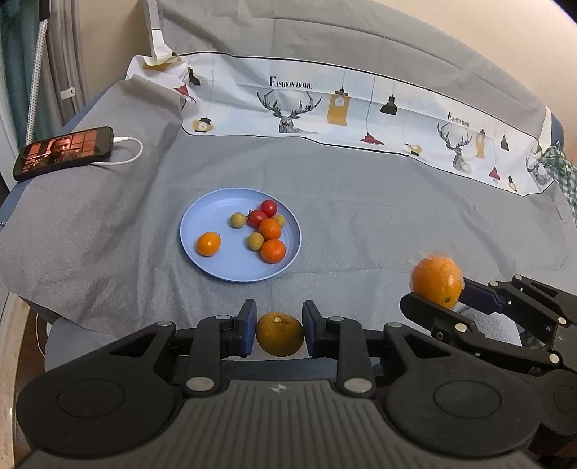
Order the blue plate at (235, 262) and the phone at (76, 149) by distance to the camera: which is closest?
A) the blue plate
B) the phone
B)
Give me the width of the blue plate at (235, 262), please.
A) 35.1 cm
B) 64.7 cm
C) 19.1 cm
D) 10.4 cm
C)
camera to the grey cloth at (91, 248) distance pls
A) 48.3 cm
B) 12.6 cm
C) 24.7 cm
C)
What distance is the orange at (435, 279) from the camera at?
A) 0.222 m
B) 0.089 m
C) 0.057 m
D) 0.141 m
D)
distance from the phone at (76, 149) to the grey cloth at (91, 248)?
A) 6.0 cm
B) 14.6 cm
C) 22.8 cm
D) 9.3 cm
B)
